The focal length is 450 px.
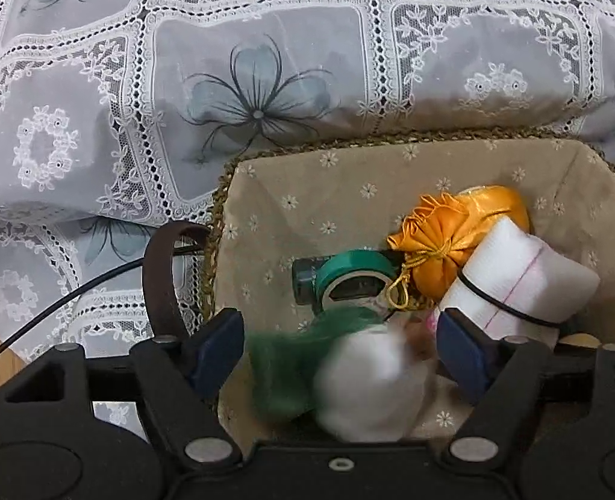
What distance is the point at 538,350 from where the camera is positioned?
0.092 metres

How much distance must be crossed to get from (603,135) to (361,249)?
170mm

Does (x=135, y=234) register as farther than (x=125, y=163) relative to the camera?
Yes

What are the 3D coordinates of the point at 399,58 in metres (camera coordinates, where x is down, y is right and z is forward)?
(-0.093, 0.044, 0.202)

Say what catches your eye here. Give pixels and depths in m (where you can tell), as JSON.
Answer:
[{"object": "green tape roll", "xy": [355, 275], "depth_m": 0.247}, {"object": "orange satin pouch", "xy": [466, 230], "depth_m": 0.223}, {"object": "white gauze roll", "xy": [526, 284], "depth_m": 0.191}, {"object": "lace tablecloth", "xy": [279, 31]}, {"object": "woven basket", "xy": [400, 138], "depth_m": 0.241}]

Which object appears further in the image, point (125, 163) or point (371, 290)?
point (371, 290)

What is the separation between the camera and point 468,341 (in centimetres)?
11.4

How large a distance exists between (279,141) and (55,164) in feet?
0.399

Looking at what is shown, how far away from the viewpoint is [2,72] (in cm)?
21.0

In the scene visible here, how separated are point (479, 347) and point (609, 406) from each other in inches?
1.93

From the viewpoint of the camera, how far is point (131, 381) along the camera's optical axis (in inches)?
3.66

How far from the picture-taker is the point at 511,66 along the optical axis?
0.202m

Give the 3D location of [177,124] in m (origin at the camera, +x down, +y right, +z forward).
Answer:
(-0.061, -0.065, 0.210)

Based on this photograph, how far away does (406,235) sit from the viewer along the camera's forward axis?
9.19 inches

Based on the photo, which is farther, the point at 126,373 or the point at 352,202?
the point at 352,202

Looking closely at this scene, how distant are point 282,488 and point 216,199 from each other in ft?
0.593

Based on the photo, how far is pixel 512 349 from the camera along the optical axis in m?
0.098

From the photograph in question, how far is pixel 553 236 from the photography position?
0.891 ft
